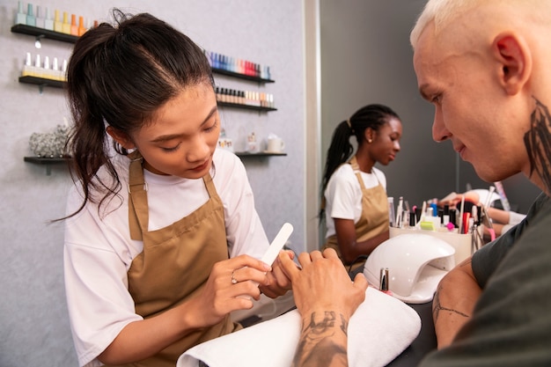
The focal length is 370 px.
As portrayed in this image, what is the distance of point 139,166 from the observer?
905 mm

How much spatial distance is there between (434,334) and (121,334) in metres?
0.63

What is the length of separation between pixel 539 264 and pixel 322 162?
118 inches

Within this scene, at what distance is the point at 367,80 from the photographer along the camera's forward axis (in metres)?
3.13

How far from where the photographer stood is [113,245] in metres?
0.81

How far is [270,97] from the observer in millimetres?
2838

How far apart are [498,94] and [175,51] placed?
0.61 m

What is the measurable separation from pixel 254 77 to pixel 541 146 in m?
2.37

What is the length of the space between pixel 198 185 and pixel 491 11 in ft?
2.40

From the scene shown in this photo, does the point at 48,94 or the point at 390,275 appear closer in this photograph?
the point at 390,275

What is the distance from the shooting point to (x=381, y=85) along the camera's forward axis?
315cm

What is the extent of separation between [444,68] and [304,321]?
0.45 meters

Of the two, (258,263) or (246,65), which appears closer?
(258,263)

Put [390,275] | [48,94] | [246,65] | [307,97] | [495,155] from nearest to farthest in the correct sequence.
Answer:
[495,155], [390,275], [48,94], [246,65], [307,97]

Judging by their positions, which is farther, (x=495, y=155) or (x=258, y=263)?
(x=258, y=263)

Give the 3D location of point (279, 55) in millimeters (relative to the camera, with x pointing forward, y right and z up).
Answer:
(2971, 32, 1019)

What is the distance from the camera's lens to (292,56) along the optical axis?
121 inches

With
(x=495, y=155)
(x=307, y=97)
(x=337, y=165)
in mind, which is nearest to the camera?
(x=495, y=155)

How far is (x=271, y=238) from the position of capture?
290 centimetres

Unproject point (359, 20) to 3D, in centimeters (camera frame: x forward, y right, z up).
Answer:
(313, 71, 137)

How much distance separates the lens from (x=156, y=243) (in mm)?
856

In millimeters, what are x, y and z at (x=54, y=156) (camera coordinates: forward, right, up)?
(1736, -1033, 127)

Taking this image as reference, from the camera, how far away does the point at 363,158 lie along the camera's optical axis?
213cm
